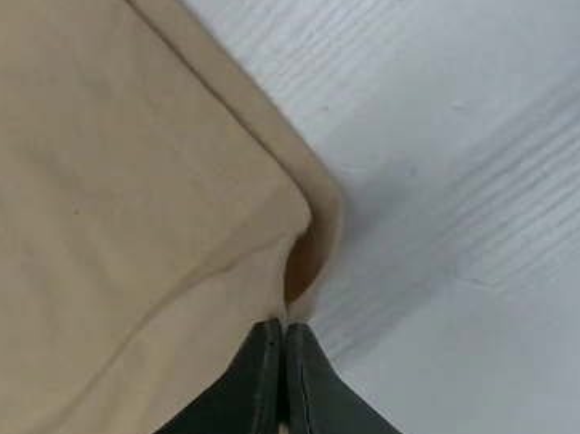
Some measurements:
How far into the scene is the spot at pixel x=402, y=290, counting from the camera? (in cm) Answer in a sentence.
The estimated depth of the spot at pixel x=402, y=290 from the camera is 20 cm.
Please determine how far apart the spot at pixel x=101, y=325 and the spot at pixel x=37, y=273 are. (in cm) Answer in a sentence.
The estimated distance from the spot at pixel x=37, y=273 to the spot at pixel x=101, y=325 is 3 cm.
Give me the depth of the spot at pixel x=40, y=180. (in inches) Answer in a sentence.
Seen from the camera, the spot at pixel x=40, y=180 lies at a depth of 8 in.
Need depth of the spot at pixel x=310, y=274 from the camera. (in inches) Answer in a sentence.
Measured from the camera, the spot at pixel x=310, y=274 is 8 in away.
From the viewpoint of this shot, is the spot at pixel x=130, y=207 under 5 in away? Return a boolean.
false
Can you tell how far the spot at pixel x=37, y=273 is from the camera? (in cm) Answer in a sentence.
In camera coordinates, the spot at pixel x=37, y=273 has a depth of 22 cm.
